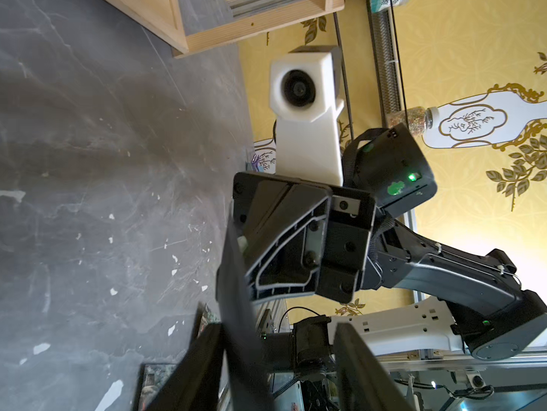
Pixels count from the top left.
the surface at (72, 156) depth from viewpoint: 7.2 in
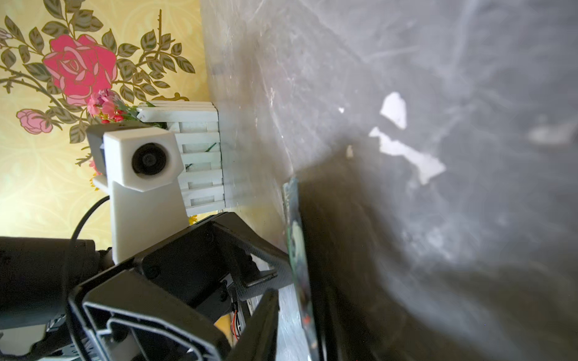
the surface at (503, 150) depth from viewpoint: 1.5 in
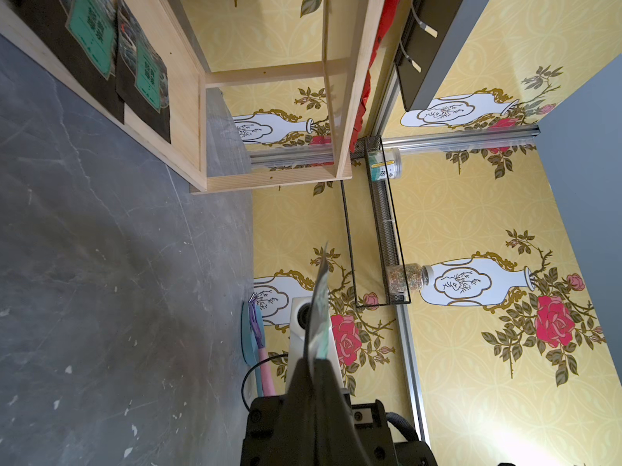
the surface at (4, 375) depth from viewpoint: 5.4 in
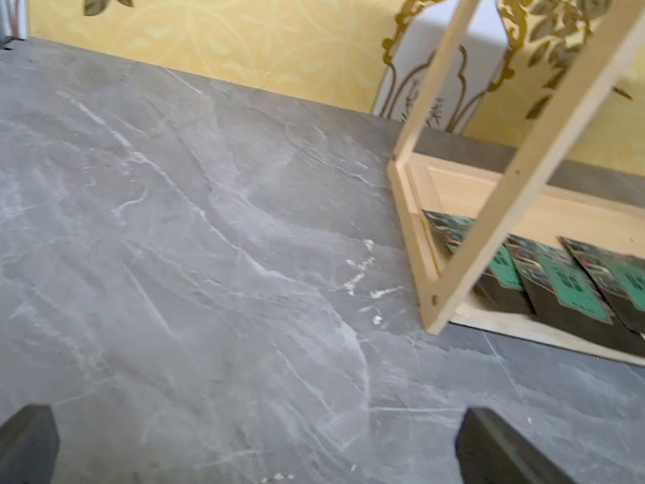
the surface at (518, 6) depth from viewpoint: 19.3 in
